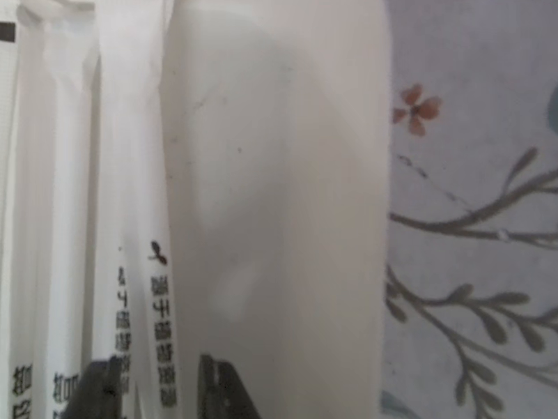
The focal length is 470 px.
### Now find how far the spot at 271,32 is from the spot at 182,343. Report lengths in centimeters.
7.3 cm

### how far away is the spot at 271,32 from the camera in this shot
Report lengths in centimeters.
11.1 cm

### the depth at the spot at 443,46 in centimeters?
11.6 cm

